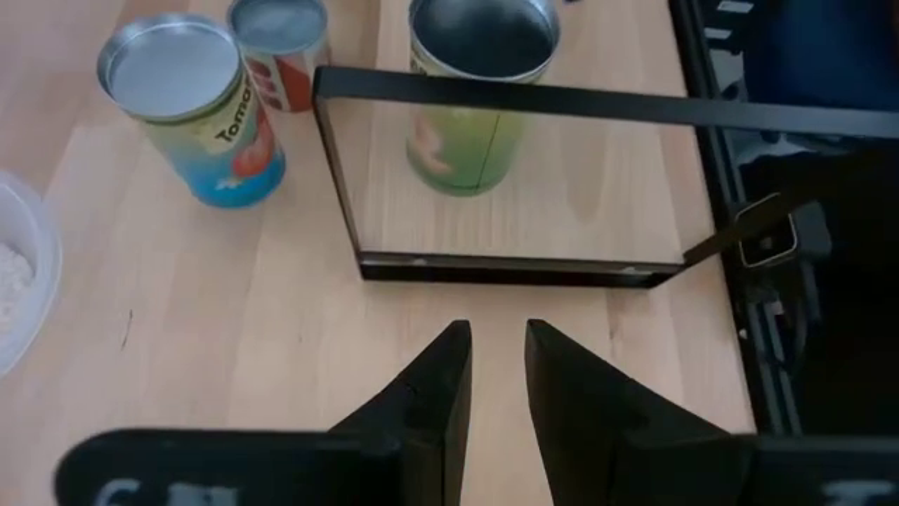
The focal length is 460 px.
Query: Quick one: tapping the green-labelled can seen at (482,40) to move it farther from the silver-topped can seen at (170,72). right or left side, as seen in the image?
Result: Left.
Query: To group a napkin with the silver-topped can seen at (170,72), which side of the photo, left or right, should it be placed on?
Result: Left.
